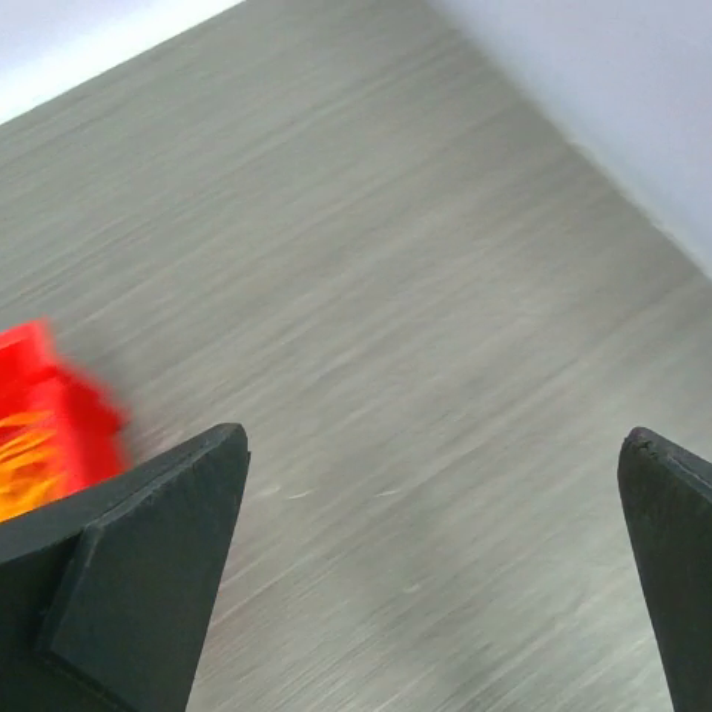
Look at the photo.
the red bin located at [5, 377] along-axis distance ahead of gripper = 13 centimetres
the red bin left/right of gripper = left
